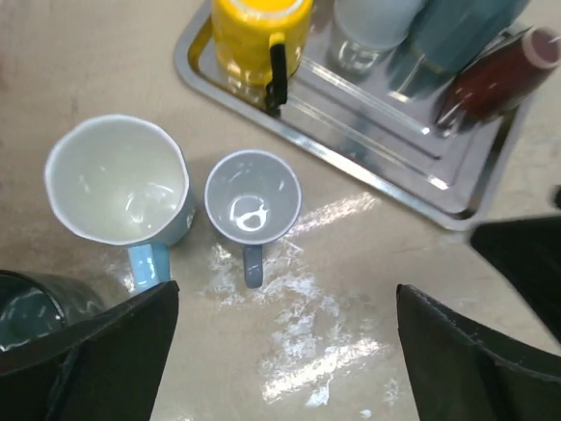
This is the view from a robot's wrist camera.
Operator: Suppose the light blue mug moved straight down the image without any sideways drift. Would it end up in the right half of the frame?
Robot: no
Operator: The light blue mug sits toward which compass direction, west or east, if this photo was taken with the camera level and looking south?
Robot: east
